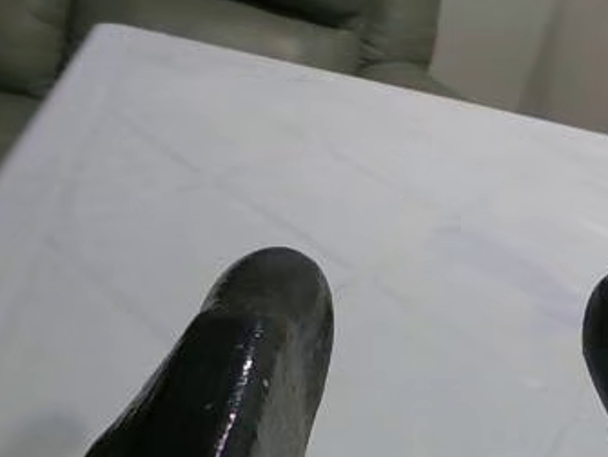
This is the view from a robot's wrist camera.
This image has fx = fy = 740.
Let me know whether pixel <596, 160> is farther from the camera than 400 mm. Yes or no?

Yes.

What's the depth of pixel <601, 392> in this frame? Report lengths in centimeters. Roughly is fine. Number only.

10

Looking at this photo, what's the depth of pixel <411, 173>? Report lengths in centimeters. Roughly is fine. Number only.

50

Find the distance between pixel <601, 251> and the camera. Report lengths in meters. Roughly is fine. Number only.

0.46

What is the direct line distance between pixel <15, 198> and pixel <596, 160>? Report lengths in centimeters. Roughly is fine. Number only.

52

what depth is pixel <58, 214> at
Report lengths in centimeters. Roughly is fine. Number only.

34

